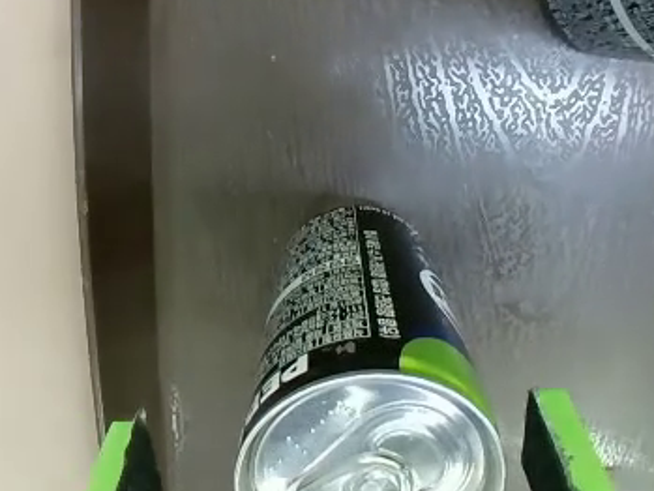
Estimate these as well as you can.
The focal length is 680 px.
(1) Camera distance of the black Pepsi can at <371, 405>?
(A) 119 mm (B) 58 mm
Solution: A
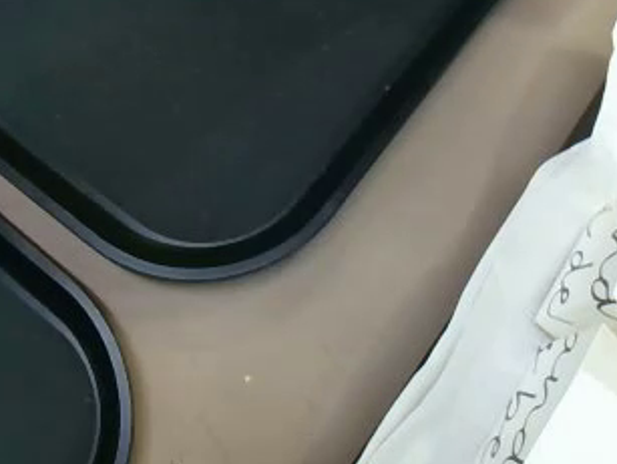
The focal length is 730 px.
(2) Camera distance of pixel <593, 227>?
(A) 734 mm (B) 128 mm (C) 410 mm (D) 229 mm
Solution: D
